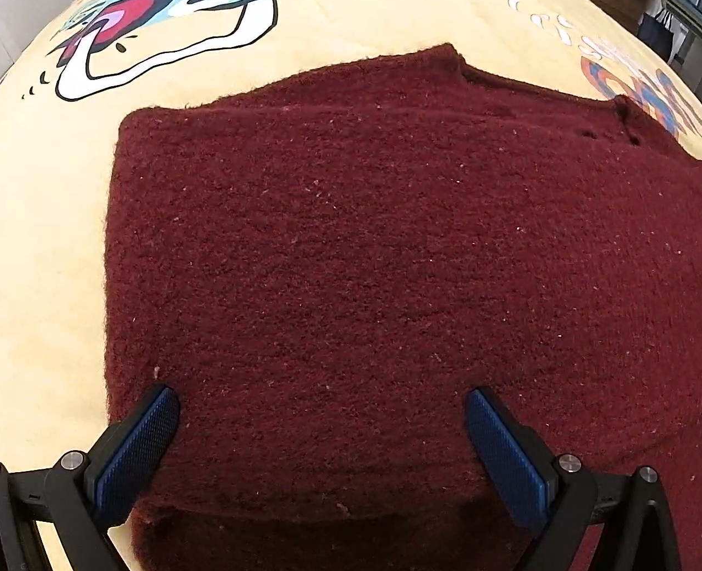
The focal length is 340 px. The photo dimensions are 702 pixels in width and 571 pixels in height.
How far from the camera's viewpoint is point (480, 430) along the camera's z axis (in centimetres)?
9.5

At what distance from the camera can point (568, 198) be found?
0.135 metres

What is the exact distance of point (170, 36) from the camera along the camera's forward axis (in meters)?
0.219

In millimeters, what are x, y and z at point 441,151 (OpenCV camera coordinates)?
(38, -55, 131)

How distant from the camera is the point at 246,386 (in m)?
0.102

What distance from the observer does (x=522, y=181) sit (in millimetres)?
133

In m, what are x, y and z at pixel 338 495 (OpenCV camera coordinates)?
(-0.003, 0.067, 0.094)

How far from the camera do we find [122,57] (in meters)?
0.212

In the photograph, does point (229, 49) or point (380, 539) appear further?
point (229, 49)

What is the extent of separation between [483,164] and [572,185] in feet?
0.174

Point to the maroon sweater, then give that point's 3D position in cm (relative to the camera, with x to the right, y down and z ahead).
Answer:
(371, 260), at (0.7, -0.9, 11.6)

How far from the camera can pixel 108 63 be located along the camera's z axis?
0.692ft

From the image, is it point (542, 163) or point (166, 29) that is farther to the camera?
point (166, 29)

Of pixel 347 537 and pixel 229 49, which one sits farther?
pixel 229 49

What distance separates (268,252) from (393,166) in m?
0.058

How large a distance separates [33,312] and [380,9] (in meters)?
0.348

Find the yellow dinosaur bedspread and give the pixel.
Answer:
[2, 303]

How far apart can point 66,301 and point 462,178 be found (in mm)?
195

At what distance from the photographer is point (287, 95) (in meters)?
0.139
